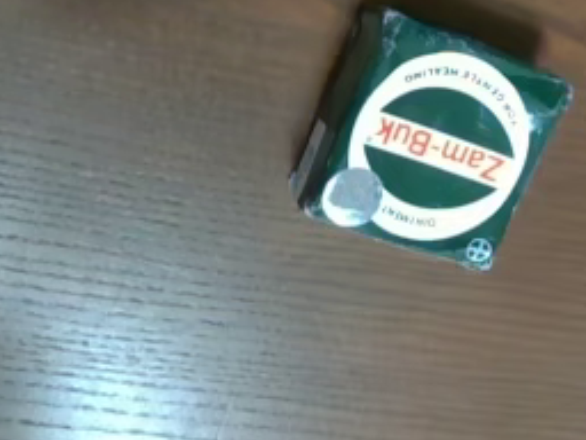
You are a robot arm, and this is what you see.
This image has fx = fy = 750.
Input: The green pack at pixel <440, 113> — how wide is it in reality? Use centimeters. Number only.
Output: 6.5
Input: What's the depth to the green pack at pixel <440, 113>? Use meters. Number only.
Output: 0.209
